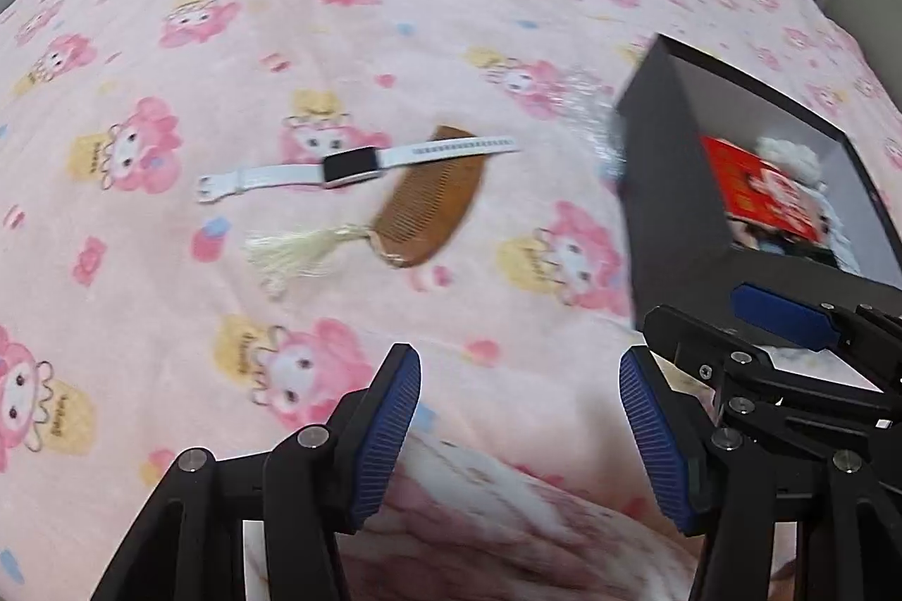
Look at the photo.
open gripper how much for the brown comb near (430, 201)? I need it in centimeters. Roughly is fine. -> Roughly 5 cm.
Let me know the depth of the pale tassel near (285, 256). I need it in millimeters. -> Roughly 234 mm.
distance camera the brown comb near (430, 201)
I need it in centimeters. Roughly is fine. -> Roughly 29 cm.
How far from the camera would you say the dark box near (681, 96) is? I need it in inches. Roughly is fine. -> Roughly 12 in.
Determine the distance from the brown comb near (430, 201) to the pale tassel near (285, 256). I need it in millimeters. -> Roughly 104 mm.
